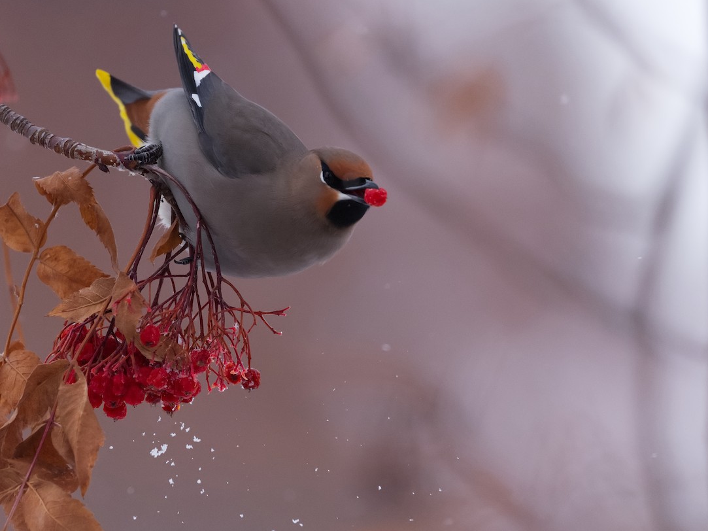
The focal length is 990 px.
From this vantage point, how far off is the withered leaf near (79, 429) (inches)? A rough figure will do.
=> approximately 15 inches
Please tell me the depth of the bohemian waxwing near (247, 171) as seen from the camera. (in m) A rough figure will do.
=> approximately 0.50 meters
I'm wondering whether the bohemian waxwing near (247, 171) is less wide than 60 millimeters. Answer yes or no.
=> no
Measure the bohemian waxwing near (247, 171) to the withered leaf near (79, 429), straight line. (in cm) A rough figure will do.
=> approximately 17 centimeters
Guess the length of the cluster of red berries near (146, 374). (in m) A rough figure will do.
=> approximately 0.09 meters
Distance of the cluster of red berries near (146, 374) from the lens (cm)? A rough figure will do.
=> approximately 43 centimeters
